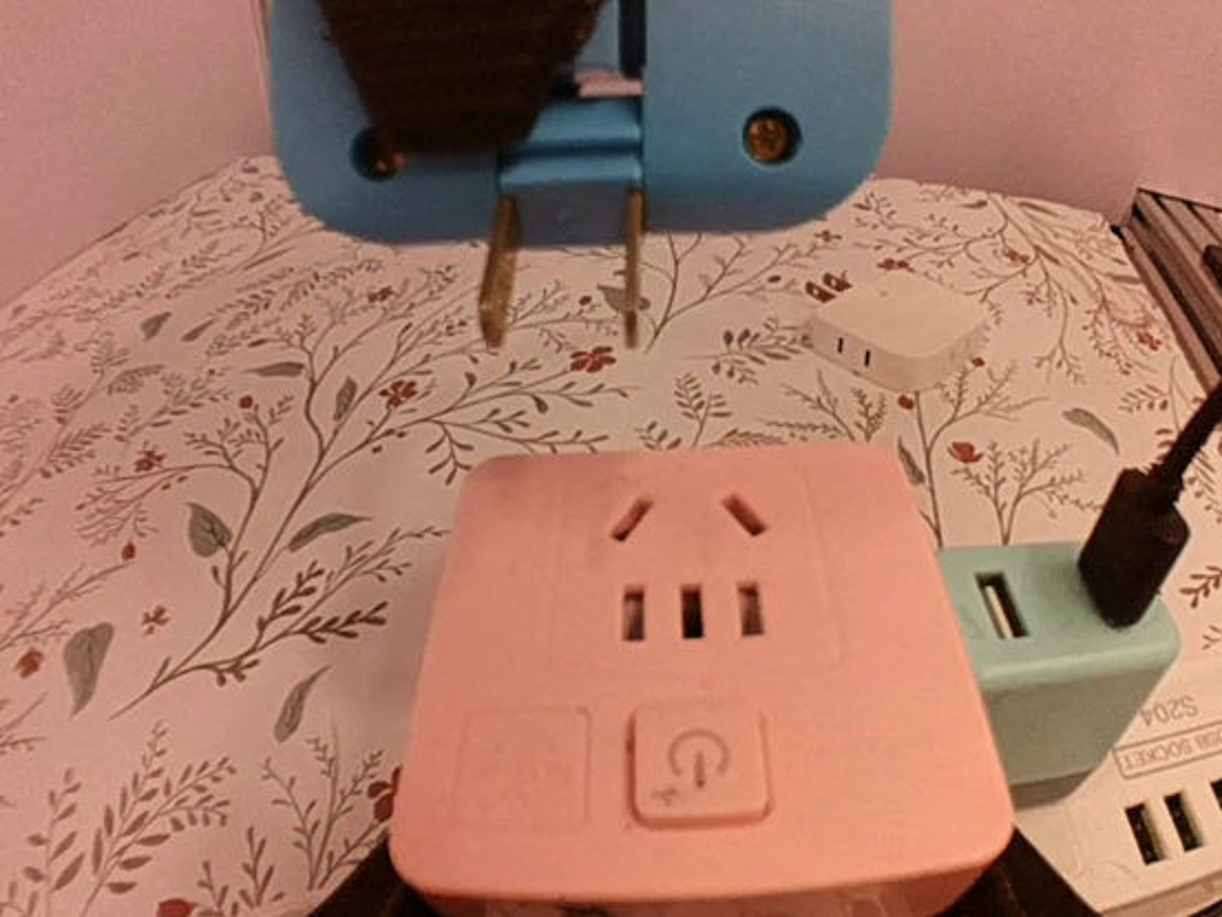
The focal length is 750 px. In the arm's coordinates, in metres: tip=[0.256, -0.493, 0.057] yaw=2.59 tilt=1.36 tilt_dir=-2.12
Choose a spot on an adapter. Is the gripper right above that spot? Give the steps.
Adapter: at (703, 750)
Spot straight below the gripper: (702, 819)
Error right in the image ~ -0.001 m
Error up in the image ~ -0.008 m, after correcting for the viewing angle (in raw pixels, the point is above the landing spot)
Image right, in the arm's axes = (cos(yaw), sin(yaw)) = (cos(2.59), sin(2.59)) = (-0.852, 0.524)
Image up, in the arm's axes = (-sin(yaw), cos(yaw)) = (-0.524, -0.852)
Move = error right * image right + error up * image up = -0.001 * (-0.852, 0.524) + (-0.008) * (-0.524, -0.852) = (0.005, 0.006) m
New position = tip + move = (0.256, -0.493) + (0.005, 0.006) = (0.261, -0.487) m
Distance to move = sqrt(0.005**2 + 0.006**2) = 0.008 m
Lined up (within 0.02 m)? 0.008 < 0.02, so yes
